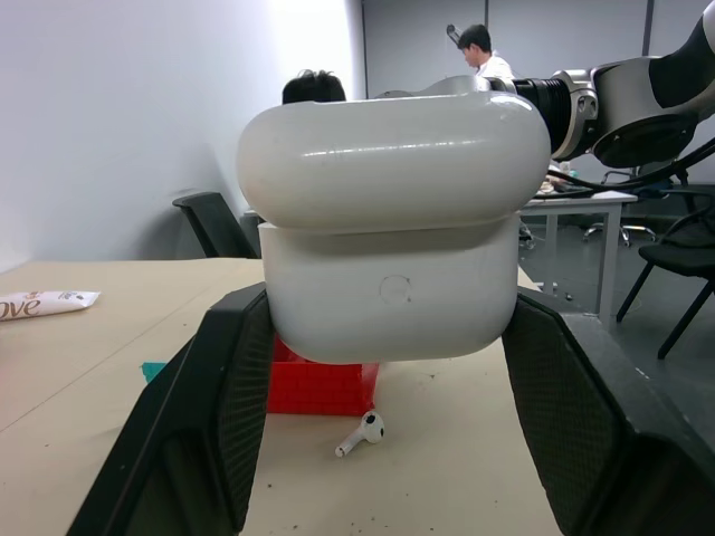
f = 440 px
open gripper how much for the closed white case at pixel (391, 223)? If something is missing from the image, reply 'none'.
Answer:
0.050 meters wide.
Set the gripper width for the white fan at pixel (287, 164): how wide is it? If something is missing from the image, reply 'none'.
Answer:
none
